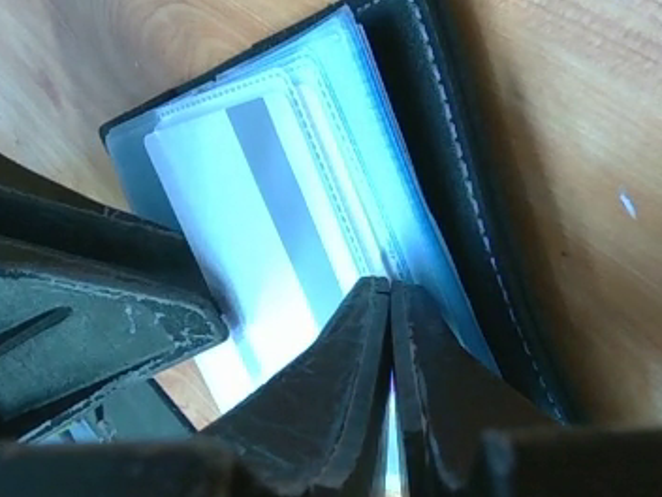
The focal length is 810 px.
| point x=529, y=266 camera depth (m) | 0.130 |
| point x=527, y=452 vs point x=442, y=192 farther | point x=442, y=192 |
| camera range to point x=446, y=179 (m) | 0.125 |
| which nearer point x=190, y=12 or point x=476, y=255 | point x=476, y=255 |
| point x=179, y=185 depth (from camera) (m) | 0.193 |
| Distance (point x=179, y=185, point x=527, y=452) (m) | 0.165 |
